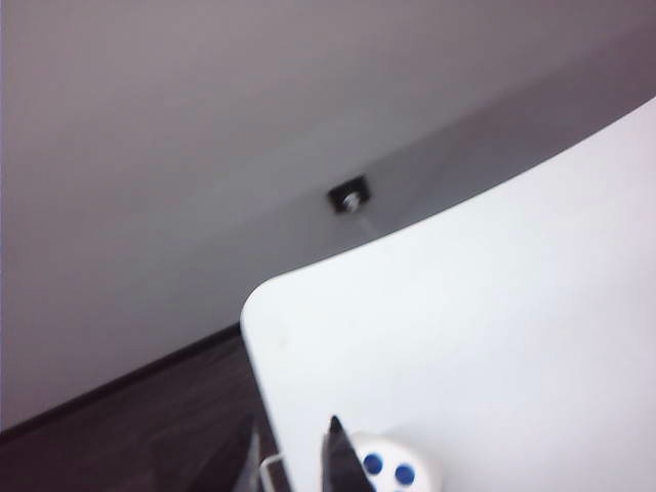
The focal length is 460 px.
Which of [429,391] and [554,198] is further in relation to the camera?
[554,198]

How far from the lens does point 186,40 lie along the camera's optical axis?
0.64 m

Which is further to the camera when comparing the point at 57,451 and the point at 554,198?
the point at 57,451

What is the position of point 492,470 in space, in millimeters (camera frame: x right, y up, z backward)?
(137, -197, -412)

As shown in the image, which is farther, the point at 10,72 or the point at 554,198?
the point at 10,72

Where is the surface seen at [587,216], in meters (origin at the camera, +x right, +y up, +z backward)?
(0.274, 0.033, -0.511)

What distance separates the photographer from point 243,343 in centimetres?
134.3

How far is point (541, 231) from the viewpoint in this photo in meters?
0.52

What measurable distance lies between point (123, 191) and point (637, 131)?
2.519ft

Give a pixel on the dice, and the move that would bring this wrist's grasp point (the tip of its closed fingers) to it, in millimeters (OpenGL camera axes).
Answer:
(394,469), offset (53, -133, -264)

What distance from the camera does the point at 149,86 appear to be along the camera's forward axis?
0.68 metres

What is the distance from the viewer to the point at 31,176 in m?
0.73

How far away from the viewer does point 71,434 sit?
1355mm

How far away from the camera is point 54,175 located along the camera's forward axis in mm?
739

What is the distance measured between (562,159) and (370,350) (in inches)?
12.60

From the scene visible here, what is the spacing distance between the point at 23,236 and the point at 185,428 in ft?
2.29

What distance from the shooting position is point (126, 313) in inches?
43.12

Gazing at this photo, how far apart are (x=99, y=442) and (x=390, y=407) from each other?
1.19 metres
